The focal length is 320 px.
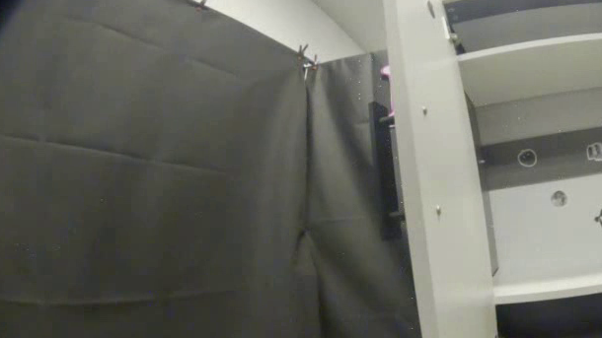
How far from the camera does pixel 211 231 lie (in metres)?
0.954

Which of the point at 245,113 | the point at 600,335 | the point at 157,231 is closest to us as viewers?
the point at 600,335

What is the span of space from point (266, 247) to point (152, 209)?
42.7cm

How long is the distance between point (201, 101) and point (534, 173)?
102.1cm

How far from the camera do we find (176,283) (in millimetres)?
819

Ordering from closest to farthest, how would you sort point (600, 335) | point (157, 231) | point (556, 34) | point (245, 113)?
1. point (600, 335)
2. point (556, 34)
3. point (157, 231)
4. point (245, 113)

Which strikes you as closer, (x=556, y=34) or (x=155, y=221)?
(x=556, y=34)

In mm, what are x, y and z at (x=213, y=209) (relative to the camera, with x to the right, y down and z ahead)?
(-286, 135, 982)

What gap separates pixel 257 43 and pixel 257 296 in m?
1.113

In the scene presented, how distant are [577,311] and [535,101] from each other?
0.576 m

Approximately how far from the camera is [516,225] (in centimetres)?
56.2

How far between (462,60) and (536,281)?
541 millimetres

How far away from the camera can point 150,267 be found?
2.570ft

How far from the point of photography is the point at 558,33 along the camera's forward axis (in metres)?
0.489

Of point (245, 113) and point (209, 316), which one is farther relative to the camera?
point (245, 113)

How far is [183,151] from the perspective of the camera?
95.6 cm

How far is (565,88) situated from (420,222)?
2.089 feet

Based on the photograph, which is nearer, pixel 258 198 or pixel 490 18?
pixel 490 18

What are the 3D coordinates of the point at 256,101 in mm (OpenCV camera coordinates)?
(-188, -291, 1213)

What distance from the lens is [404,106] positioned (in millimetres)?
264

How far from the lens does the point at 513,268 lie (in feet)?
1.778

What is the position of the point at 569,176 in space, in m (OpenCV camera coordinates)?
(0.564, 0.008, 0.494)

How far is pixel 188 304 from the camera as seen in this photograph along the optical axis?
82.1cm
